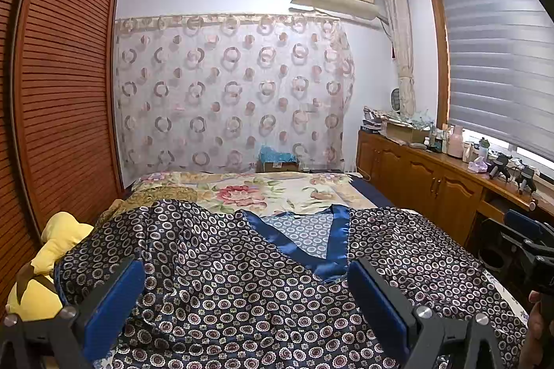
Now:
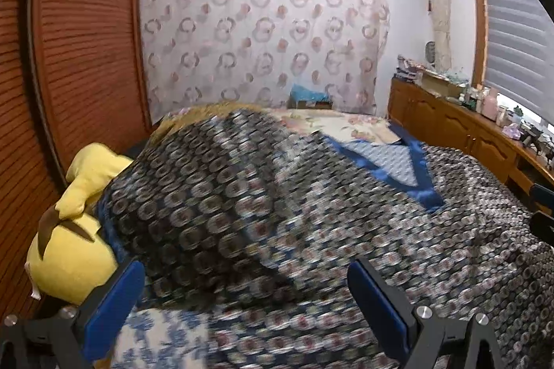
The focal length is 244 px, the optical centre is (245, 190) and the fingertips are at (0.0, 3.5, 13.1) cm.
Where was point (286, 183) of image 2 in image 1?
[190, 262]
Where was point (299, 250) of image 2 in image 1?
[180, 314]
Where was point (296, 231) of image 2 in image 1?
[180, 301]
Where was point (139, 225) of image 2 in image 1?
[77, 288]
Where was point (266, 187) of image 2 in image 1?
[158, 269]
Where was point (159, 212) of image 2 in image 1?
[87, 282]
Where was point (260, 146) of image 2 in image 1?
[167, 234]
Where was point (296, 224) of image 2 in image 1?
[180, 296]
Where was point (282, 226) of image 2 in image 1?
[167, 296]
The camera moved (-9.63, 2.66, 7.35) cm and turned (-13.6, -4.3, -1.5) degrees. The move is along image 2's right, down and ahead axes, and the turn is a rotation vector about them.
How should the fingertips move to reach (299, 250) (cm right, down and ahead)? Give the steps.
Same point in image 1: (180, 314)
Lens distortion: too large to triangulate
Estimated depth ≈ 18.6 cm
Right of the camera ≈ 4.3 cm
Down from the camera ≈ 4.8 cm
From the fingertips = (right, down, depth) − fingertips = (4.3, 4.8, 18.6) − (0.0, 3.5, 13.1) = (4.3, 1.3, 5.5) cm
Is that point where the fingertips would close? no
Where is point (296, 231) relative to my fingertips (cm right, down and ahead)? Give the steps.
Same point in image 1: (180, 301)
Lens distortion: too large to triangulate
Estimated depth ≈ 19.6 cm
Right of the camera = (x − centre x) × depth ÷ focal length = (296 − 245) × 19.6 ÷ 244 = 4.1 cm
Down from the camera = (y − centre y) × depth ÷ focal length = (231 − 190) × 19.6 ÷ 244 = 3.3 cm
From the fingertips = (right, down, depth) − fingertips = (4.1, 3.3, 19.6) − (0.0, 3.5, 13.1) = (4.1, -0.2, 6.5) cm
Is that point where the fingertips would close? no
